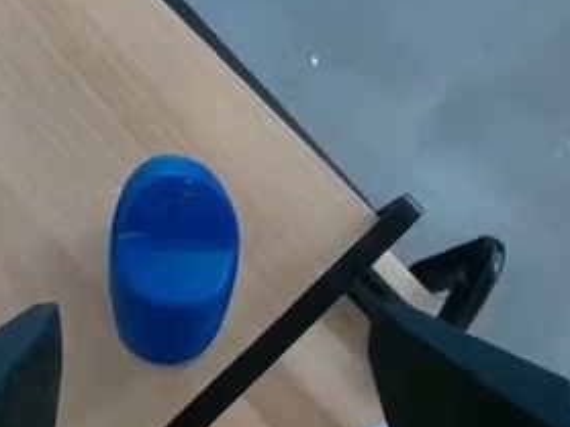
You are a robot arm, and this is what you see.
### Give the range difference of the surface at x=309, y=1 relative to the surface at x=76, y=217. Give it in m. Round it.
1.24 metres

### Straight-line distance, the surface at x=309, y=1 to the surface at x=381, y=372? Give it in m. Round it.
1.50 metres

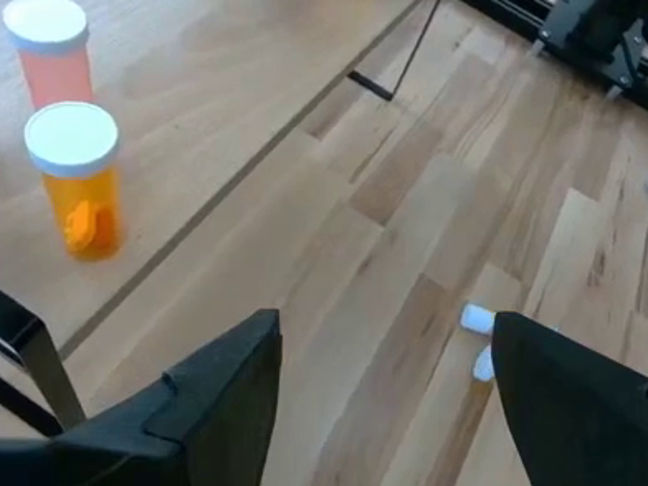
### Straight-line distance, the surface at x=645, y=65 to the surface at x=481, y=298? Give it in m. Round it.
0.43 metres

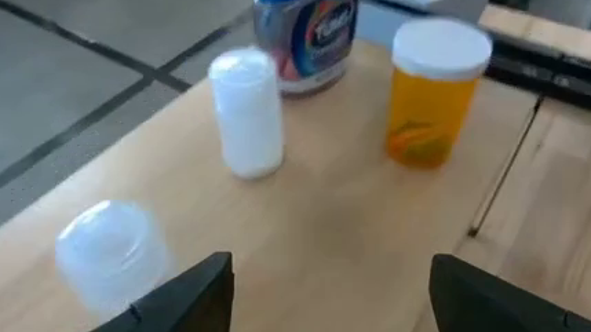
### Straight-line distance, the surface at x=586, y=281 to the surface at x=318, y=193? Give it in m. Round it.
0.27 metres

